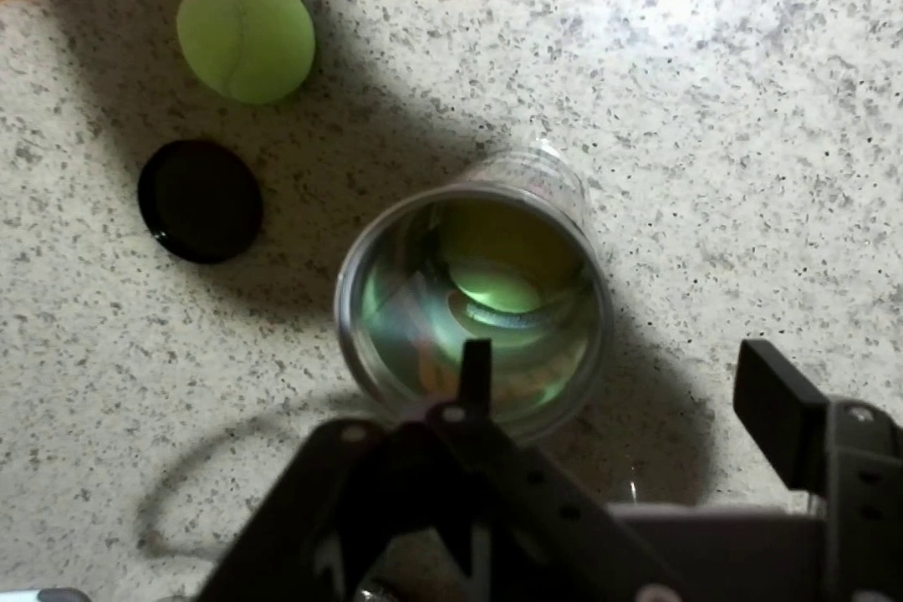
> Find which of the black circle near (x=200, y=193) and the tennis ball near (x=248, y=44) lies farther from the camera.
The black circle.
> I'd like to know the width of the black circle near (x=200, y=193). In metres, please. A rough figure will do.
0.08 metres.
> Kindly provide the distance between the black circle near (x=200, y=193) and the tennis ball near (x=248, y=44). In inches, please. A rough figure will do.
5 inches.
